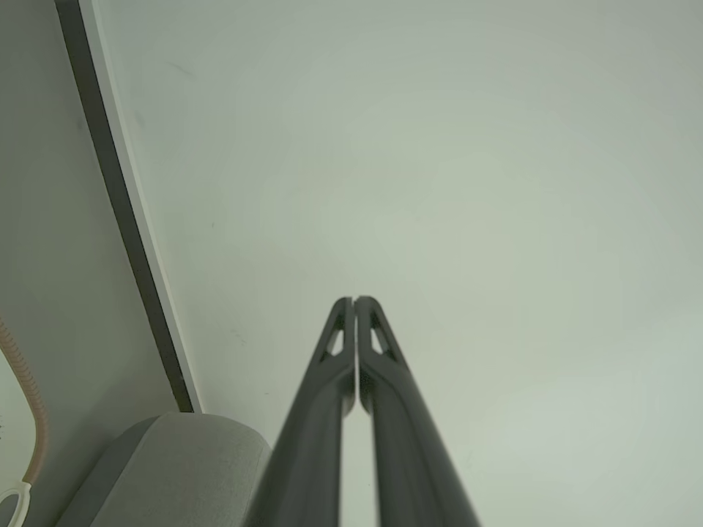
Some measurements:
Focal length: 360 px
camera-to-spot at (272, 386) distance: 93.9 cm
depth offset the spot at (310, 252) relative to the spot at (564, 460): -28.5 cm
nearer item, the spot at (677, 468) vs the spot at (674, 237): the spot at (674, 237)
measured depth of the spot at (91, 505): 53.5 cm
